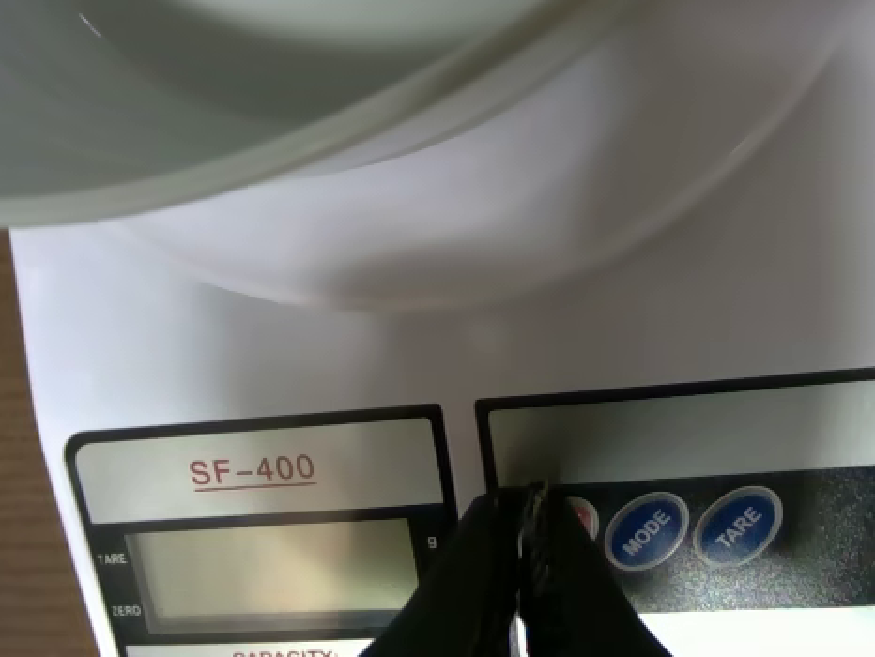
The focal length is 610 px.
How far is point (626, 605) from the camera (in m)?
0.06
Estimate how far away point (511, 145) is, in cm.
8.4
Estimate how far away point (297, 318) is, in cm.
9.8
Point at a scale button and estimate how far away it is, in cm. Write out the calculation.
Pixel: (644, 532)
Endpoints: (628, 503), (664, 558)
Size in the image = √((664 - 628)² + (558 - 503)²) = 66 px
True size ≈ 1.1 cm
Distance = focal length × true size / size in the image = 610 × 1.1 / 66 = 10.2 cm
